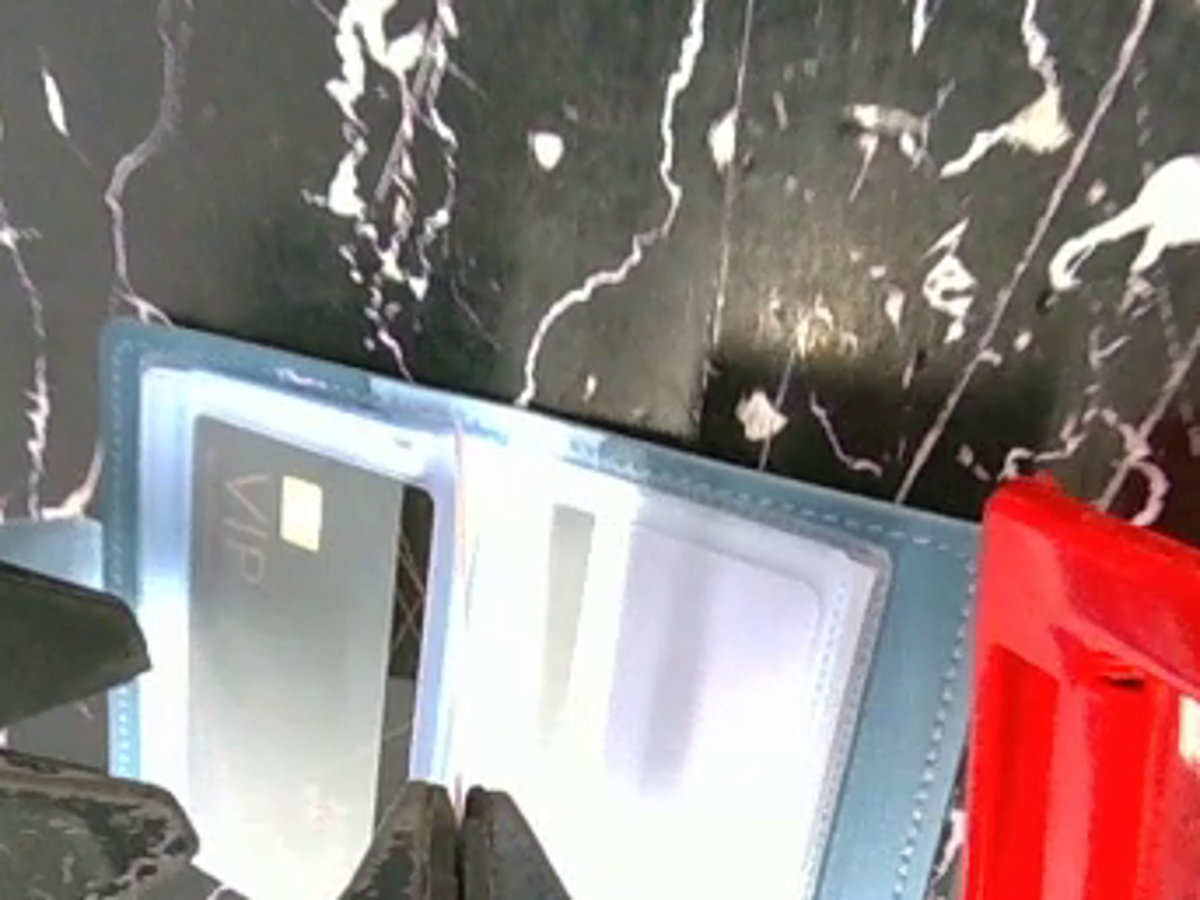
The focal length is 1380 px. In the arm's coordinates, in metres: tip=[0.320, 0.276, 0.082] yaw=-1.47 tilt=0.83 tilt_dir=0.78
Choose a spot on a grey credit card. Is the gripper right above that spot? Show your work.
Grey credit card: pixel (306, 628)
Where the gripper would land: (721, 687)
Error right in the image ~ -0.069 m
Error up in the image ~ 0.002 m
Image right, in the arm's axes = (cos(yaw), sin(yaw)) = (cos(-1.47), sin(-1.47)) = (0.101, -0.995)
Image up, in the arm's axes = (-sin(yaw), cos(yaw)) = (0.995, 0.101)
Move = error right * image right + error up * image up = -0.069 * (0.101, -0.995) + 0.002 * (0.995, 0.101) = (-0.005, 0.069) m
Target = tip + move = (0.320, 0.276) + (-0.005, 0.069) = (0.315, 0.345) m
Distance to move = sqrt((-0.005)**2 + 0.069**2) = 0.069 m
Lined up (within 0.02 m)? 0.069 >= 0.02, so no
